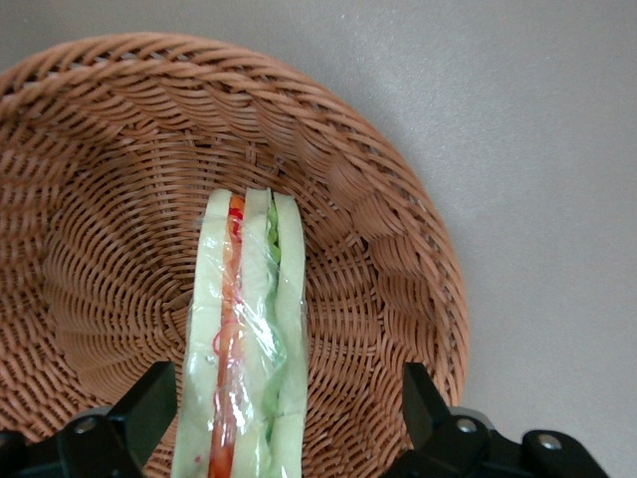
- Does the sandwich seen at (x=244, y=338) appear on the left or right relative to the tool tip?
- Left.
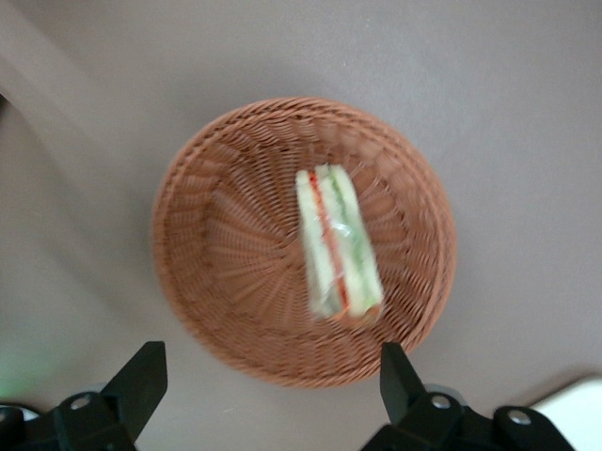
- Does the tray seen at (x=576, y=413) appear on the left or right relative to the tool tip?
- Right.
